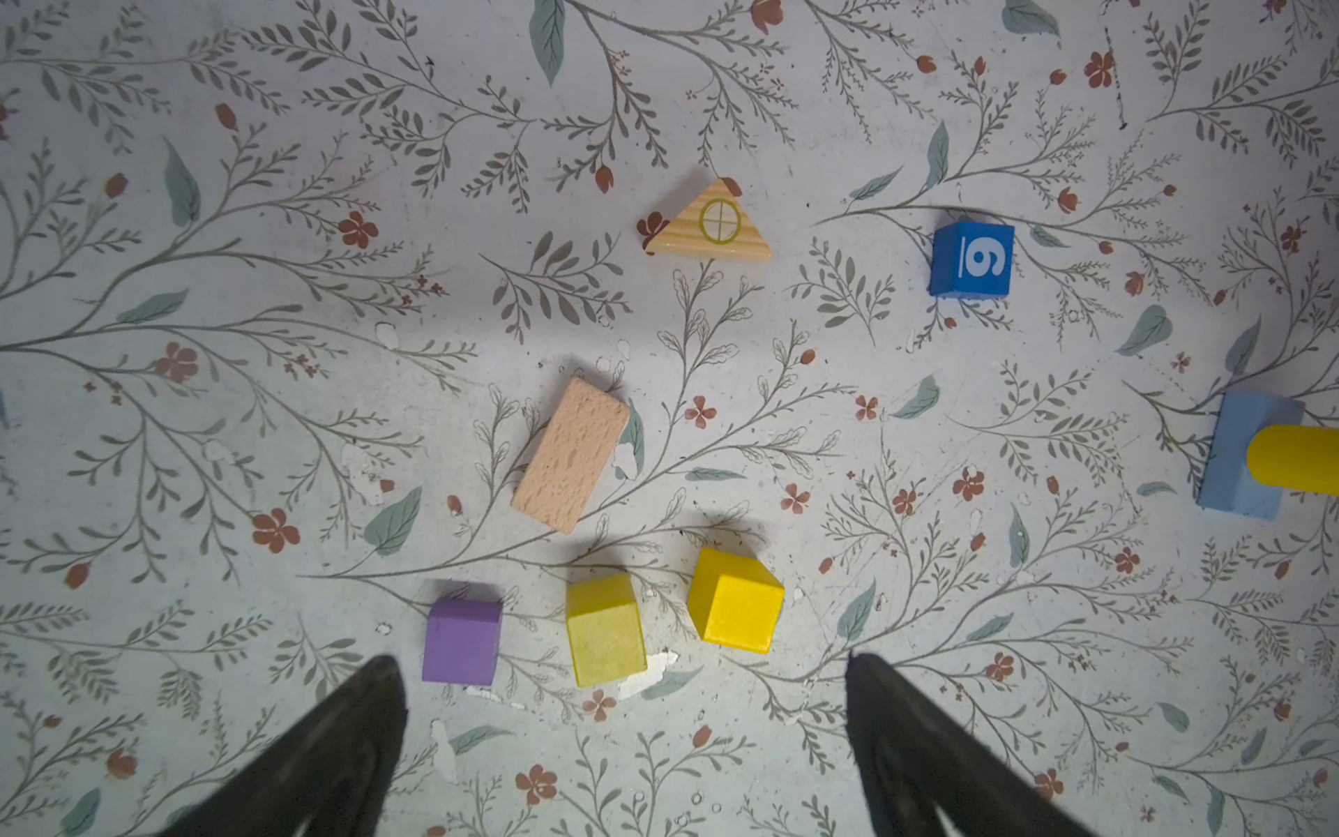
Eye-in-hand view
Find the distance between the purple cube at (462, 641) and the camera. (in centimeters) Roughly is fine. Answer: ~20 centimeters
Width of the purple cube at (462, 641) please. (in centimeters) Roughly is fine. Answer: ~3 centimeters
